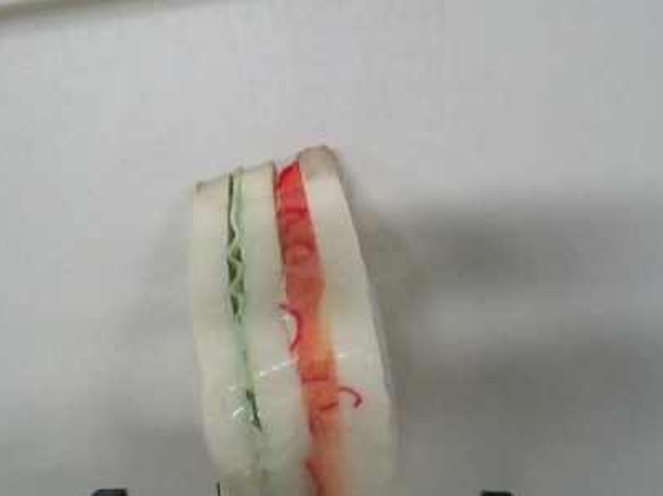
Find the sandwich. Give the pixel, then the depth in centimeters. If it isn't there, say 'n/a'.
(295,425), 15.9 centimetres

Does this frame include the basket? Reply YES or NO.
NO

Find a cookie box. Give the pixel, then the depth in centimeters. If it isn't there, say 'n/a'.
n/a

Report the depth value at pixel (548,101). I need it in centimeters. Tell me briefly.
Roughly 21.0 centimetres from the viewpoint.

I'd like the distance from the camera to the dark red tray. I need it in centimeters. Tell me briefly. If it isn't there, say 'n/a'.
n/a

